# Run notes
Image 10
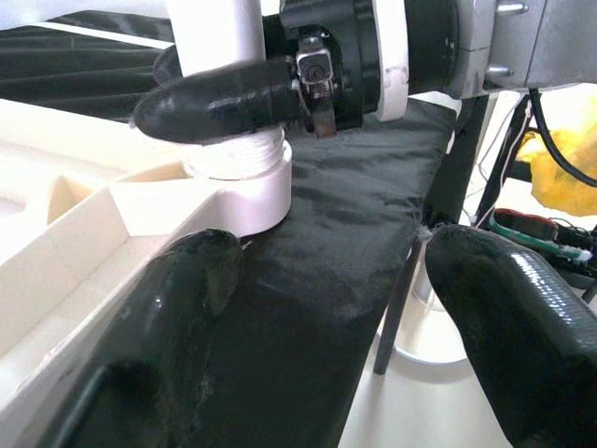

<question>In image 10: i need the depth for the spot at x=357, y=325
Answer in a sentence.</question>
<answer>The distance from the camera to the spot at x=357, y=325 comes out to 16.9 centimeters.</answer>
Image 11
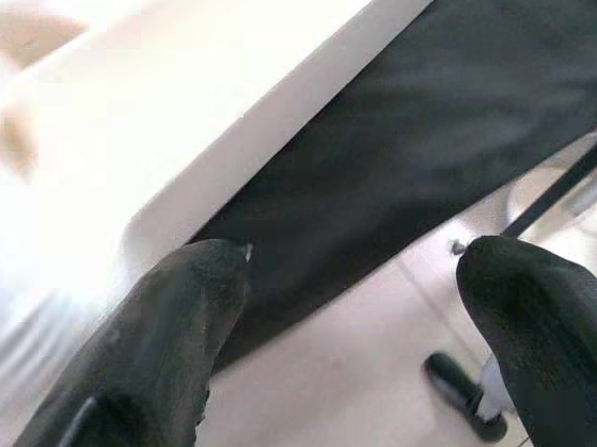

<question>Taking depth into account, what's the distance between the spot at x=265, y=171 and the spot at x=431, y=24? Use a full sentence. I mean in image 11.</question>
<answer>The spot at x=265, y=171 and the spot at x=431, y=24 sit about 12.7 centimeters from each other.</answer>
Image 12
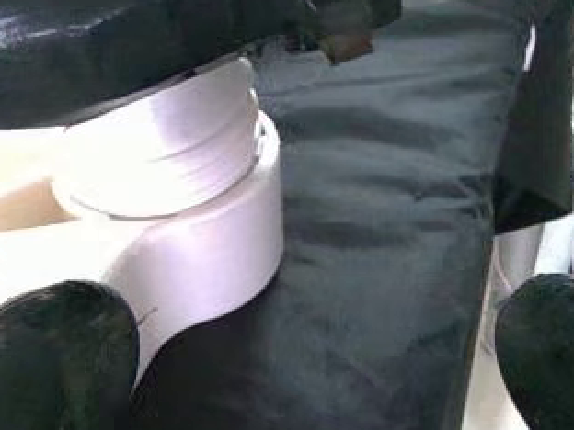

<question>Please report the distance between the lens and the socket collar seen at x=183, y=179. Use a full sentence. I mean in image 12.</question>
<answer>The socket collar seen at x=183, y=179 has a depth from the camera of 16.4 centimeters.</answer>
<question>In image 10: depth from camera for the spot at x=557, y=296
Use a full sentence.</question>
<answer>In camera coordinates, the spot at x=557, y=296 has a depth of 6.3 centimeters.</answer>
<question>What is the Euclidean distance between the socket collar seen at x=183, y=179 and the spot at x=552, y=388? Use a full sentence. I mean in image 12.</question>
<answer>The socket collar seen at x=183, y=179 and the spot at x=552, y=388 are 9.7 centimeters apart.</answer>
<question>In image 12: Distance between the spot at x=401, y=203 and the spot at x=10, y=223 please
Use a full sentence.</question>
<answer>The actual distance between the spot at x=401, y=203 and the spot at x=10, y=223 is close to 11.0 centimeters.</answer>
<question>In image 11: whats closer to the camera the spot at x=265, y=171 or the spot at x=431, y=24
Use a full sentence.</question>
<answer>Checking the spot at x=265, y=171 against the spot at x=431, y=24, the one with less depth is the spot at x=265, y=171.</answer>
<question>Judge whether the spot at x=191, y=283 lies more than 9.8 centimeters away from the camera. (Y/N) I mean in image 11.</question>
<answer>N</answer>
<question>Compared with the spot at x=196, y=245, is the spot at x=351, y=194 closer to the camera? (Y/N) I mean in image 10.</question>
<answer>N</answer>
